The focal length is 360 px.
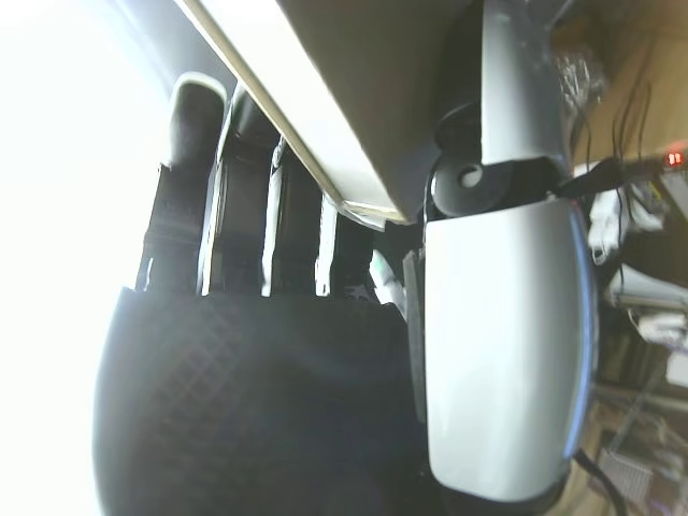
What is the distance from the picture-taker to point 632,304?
1.021 m

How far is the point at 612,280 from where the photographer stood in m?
0.991
